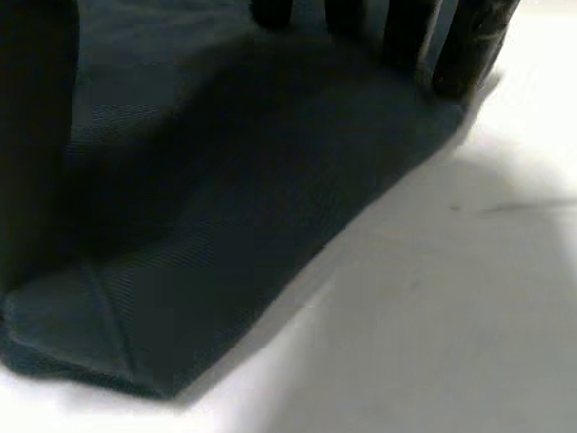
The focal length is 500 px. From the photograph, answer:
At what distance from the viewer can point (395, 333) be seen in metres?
0.10

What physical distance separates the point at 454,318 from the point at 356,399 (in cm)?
3.1

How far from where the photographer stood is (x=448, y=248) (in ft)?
0.43

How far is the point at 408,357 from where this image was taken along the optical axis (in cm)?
9.9

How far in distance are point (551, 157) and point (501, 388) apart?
0.370ft

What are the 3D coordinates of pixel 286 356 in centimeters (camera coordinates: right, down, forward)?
(-0.1, 2.7, 9.9)

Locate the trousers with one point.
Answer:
[229,181]

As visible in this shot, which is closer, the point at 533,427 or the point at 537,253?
the point at 533,427

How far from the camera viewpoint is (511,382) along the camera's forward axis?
0.10 metres

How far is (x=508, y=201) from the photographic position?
152 millimetres

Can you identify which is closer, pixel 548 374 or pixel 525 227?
pixel 548 374

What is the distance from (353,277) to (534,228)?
0.185 ft

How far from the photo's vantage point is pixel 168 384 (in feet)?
0.29

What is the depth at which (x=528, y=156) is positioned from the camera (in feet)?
0.59

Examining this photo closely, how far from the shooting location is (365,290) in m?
0.12

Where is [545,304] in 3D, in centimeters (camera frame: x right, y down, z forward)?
(5.6, 1.9, 11.4)

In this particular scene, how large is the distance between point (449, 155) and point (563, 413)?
0.11 metres

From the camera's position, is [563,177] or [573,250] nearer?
[573,250]
